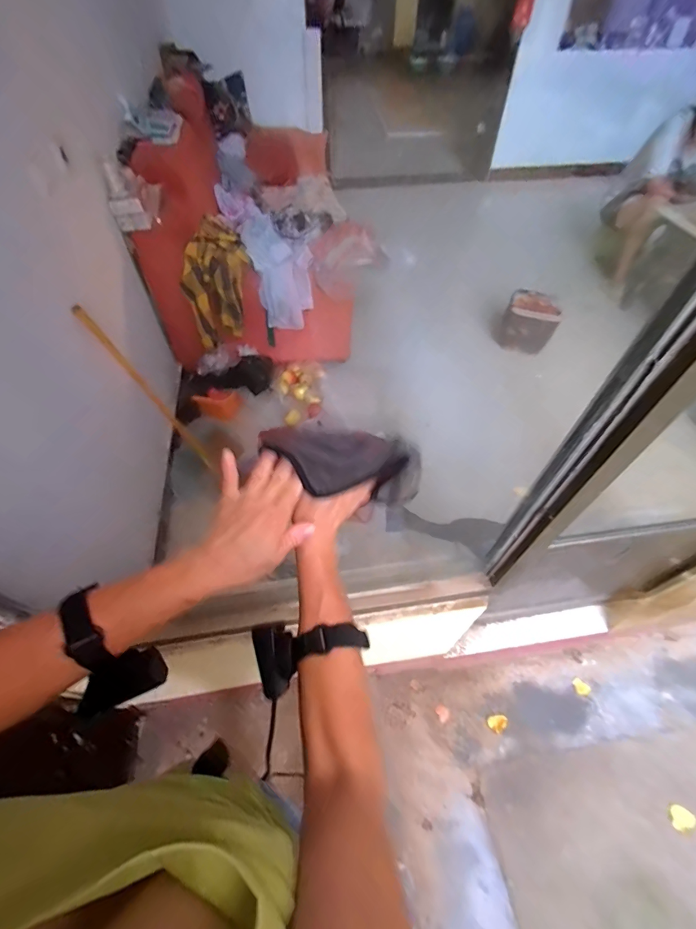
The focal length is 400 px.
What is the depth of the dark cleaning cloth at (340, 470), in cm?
43.6
